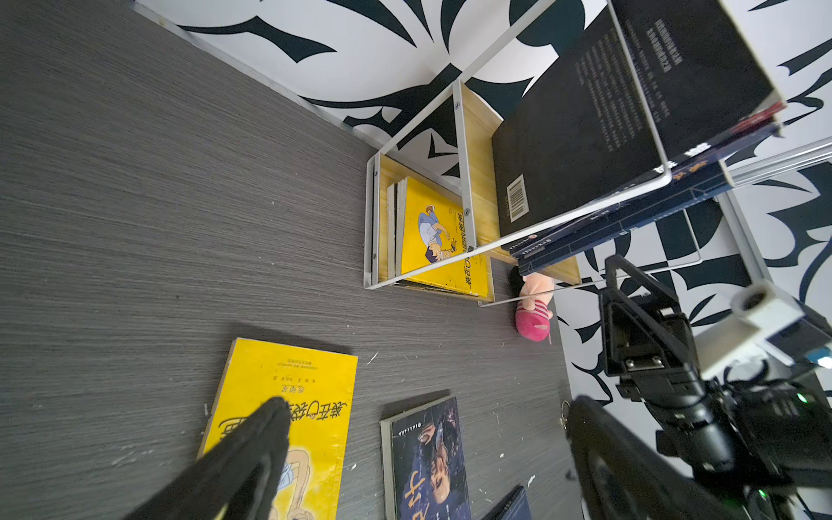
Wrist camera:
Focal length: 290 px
Q: Does the black back cover at pixel x=585, y=134 appear to the left or to the right of the yellow book at pixel x=432, y=234 in the frame?
a. left b. right
A: b
Q: If a person carried the yellow book at pixel x=432, y=234 to the black back cover at pixel x=585, y=134, would they be moving it farther from the camera or closer to the camera?
a. farther b. closer
A: b
Q: To be placed on the black back cover at pixel x=585, y=134, does the yellow book at pixel x=432, y=234 have to go down or up in the frame?
a. up b. down
A: a
